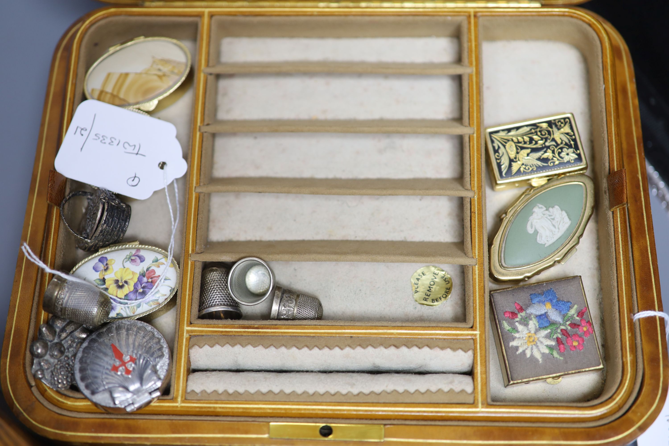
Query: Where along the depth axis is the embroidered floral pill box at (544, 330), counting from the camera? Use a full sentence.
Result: The camera is separated from the embroidered floral pill box at (544, 330) by 21.9 centimetres.
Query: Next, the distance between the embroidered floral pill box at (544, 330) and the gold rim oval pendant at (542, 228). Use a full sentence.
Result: From the embroidered floral pill box at (544, 330) to the gold rim oval pendant at (542, 228) it is 3.8 centimetres.
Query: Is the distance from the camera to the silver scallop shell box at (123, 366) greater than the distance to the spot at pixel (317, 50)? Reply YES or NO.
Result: NO
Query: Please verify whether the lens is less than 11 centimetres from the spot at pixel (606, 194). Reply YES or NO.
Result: NO
